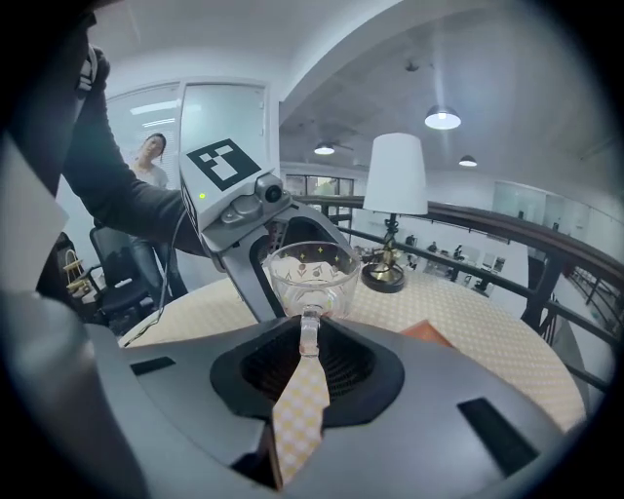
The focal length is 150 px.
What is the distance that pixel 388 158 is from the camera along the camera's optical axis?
10.89 inches

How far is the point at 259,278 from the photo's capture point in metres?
0.118

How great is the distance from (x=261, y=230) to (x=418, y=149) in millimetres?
366

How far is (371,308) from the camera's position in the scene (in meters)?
0.305

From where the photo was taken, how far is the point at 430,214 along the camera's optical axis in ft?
1.707

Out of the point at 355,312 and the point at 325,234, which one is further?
the point at 355,312

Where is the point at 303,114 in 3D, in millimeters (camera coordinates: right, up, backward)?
(-233, 3628, -3232)

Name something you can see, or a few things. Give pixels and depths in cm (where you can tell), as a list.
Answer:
- bowl (313, 273)
- table lamp (396, 211): 28.9 cm

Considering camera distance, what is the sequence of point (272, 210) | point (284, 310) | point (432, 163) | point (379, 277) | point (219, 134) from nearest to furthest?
point (284, 310)
point (272, 210)
point (379, 277)
point (219, 134)
point (432, 163)

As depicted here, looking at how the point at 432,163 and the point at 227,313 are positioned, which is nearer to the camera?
the point at 227,313

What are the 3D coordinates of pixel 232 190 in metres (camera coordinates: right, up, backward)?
(-0.067, 0.047, -0.111)

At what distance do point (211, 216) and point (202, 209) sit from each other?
0.56 inches

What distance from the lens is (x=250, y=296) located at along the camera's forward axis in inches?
4.26

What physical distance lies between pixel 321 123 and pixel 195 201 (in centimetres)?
514.9

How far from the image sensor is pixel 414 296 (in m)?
0.329

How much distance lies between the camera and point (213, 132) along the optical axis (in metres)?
1.159

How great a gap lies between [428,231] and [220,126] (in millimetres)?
6663

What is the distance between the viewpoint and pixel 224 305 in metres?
0.326
